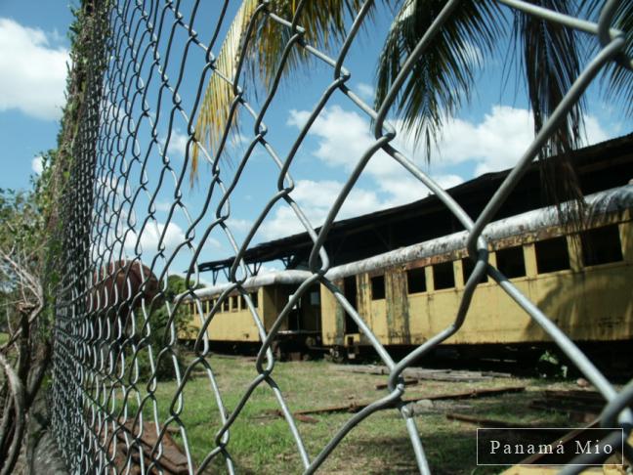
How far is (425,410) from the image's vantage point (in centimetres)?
551

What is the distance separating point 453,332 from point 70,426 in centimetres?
245

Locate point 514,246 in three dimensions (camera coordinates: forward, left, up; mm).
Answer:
(7094, -2561, -120)

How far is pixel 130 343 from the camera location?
158cm

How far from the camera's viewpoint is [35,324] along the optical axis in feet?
11.4

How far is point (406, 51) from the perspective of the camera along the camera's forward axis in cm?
585

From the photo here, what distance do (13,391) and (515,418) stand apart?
13.2ft

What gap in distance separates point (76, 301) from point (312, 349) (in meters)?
10.7

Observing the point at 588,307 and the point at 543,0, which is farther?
the point at 588,307

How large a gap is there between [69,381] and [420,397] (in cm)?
438

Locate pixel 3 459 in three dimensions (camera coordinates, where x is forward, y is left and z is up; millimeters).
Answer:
(2770, 1582, -1123)

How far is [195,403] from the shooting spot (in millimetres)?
6391

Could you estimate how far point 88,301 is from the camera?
2.29 m

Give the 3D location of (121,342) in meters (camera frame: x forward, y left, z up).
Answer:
(1.68, 0.60, -0.32)

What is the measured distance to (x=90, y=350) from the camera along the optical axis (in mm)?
2092

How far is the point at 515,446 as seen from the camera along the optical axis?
3799mm

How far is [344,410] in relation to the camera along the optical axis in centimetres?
565

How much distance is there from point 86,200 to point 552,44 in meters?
3.32

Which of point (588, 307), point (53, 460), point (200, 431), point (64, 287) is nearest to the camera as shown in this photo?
point (53, 460)

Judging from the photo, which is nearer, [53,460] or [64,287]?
[53,460]

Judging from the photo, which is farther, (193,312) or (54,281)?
(193,312)

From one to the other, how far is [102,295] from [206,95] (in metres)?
3.60

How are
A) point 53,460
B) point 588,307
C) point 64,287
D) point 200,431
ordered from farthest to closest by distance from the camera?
point 588,307 > point 200,431 > point 64,287 > point 53,460
